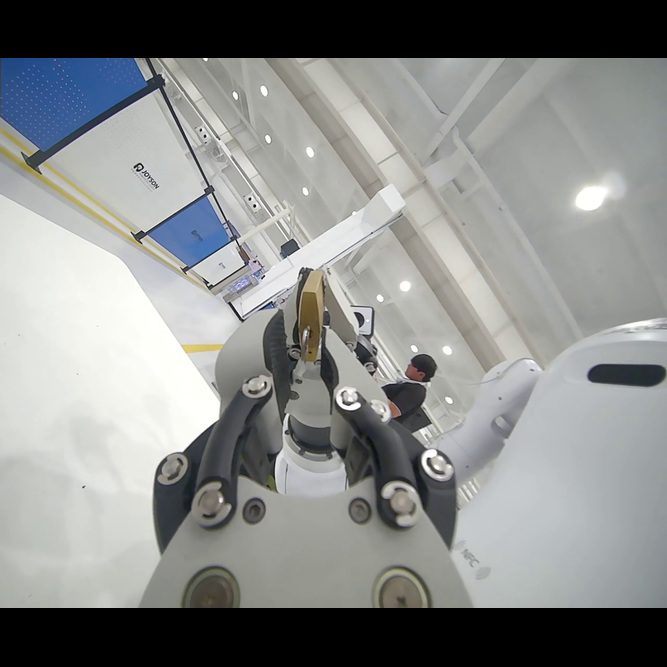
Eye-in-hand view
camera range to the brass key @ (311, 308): 0.140 meters
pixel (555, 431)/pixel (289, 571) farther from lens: pixel (555, 431)
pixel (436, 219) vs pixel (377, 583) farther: pixel (436, 219)
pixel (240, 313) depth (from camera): 5.975 meters
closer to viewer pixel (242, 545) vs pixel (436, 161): pixel (242, 545)
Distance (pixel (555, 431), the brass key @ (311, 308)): 0.342 meters
